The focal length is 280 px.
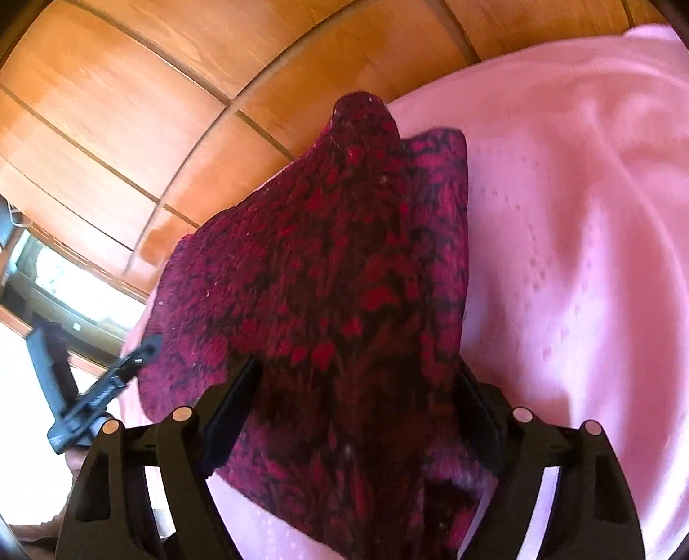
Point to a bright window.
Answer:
(76, 280)

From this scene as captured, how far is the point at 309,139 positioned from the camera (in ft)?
1.59

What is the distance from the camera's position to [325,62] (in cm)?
35.1

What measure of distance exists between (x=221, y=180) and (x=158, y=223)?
1.033 feet

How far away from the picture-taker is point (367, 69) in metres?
0.36

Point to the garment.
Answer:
(331, 266)

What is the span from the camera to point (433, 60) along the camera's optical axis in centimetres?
32.3

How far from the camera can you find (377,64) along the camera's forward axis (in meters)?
0.35

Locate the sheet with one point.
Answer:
(597, 257)

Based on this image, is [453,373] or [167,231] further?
[167,231]

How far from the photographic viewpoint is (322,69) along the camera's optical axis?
36.2 centimetres

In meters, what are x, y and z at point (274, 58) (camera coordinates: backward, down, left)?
(-0.343, -0.368, 0.117)

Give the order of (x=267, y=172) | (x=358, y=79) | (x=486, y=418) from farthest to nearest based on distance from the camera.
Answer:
1. (x=267, y=172)
2. (x=358, y=79)
3. (x=486, y=418)

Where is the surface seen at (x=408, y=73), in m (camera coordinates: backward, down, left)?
(-0.353, -0.336, -0.101)

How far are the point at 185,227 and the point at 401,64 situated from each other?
2.332ft

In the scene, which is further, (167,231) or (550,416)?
(167,231)

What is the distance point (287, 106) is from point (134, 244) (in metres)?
0.76

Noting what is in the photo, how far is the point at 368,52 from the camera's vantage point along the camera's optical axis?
33.2cm

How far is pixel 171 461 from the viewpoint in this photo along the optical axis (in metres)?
0.05

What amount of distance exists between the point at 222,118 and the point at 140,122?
0.646 ft
